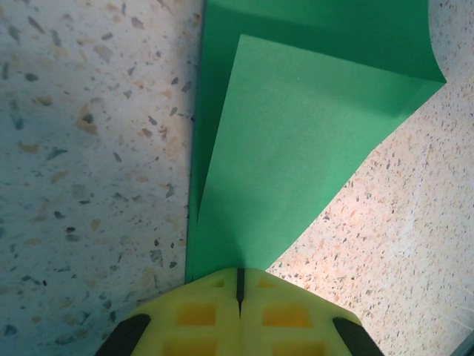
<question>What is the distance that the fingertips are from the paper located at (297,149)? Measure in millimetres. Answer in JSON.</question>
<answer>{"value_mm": 46}</answer>
